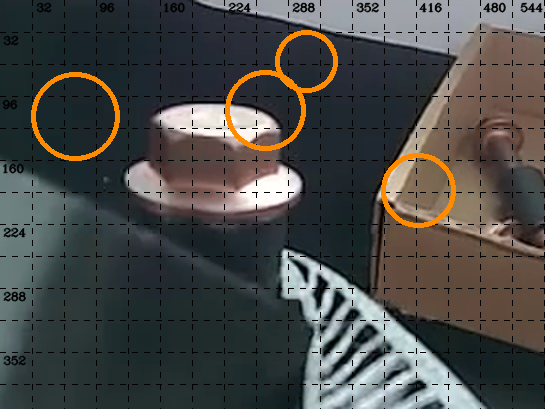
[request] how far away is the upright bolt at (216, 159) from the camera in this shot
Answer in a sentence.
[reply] Along the camera's viewing axis, the upright bolt at (216, 159) is 0.114 metres out.
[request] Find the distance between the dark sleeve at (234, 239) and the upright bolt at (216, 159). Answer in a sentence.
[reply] The estimated distance from the upright bolt at (216, 159) to the dark sleeve at (234, 239) is 0.010 metres.
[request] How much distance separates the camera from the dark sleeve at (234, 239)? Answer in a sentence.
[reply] In this image, the depth of the dark sleeve at (234, 239) is roughly 0.116 metres.
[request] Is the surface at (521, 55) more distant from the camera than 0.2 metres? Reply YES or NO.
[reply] YES
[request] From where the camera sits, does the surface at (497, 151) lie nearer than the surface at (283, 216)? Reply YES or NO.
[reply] NO
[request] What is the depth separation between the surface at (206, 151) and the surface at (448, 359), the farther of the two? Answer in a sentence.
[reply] The front-to-back separation from the surface at (206, 151) back to the surface at (448, 359) is 0.182 metres.
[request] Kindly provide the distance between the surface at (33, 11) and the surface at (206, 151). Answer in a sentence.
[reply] The surface at (33, 11) and the surface at (206, 151) are 0.405 metres apart.
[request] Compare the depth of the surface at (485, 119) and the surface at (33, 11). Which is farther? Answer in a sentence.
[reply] Seen from the camera, of the surface at (485, 119) and the surface at (33, 11) the further one is the surface at (33, 11).
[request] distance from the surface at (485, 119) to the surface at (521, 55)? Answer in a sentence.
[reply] The vector from the surface at (485, 119) to the surface at (521, 55) has a length of 0.037 metres.
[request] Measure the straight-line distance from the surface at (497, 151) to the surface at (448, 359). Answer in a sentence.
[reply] The surface at (448, 359) lies at a distance from the surface at (497, 151) of about 0.102 metres.
